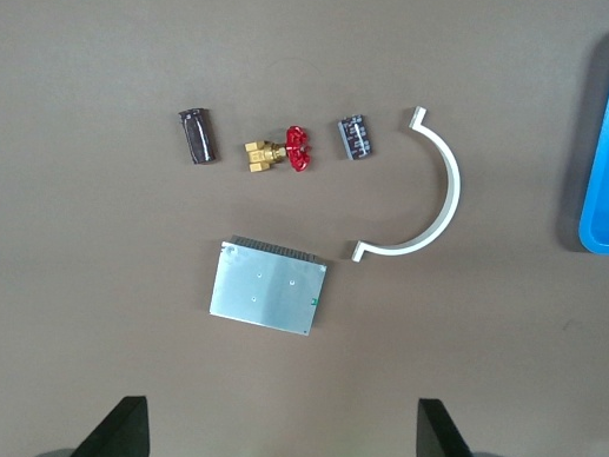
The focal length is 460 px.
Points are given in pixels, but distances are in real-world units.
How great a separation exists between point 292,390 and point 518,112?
469mm

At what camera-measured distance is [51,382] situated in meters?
0.647

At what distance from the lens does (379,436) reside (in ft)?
2.155

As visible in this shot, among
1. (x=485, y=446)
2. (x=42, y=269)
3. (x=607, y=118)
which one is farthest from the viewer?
(x=485, y=446)

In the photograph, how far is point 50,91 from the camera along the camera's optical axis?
0.553 m

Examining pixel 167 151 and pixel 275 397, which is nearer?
pixel 167 151

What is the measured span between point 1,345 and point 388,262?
1.800 feet

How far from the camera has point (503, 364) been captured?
62.5 centimetres

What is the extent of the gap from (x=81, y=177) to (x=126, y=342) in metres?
0.230

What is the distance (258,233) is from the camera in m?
0.589

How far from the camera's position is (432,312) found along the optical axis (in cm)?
60.9

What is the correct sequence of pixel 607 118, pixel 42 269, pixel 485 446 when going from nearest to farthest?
pixel 607 118, pixel 42 269, pixel 485 446

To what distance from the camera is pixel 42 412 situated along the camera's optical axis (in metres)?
0.659

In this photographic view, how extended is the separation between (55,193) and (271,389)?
1.270 feet

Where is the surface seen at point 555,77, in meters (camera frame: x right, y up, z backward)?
(0.294, 0.177, -0.535)

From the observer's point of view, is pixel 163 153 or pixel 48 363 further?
pixel 48 363

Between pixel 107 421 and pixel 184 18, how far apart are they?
0.503 meters

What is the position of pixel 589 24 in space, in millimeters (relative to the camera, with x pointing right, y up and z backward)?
(324, 232, -521)

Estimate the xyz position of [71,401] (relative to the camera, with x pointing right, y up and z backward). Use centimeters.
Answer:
(-34.0, -25.2, -65.4)

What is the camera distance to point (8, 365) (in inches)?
25.25

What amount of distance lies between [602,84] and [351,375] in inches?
18.95

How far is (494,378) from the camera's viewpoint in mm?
631

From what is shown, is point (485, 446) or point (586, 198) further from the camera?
point (485, 446)
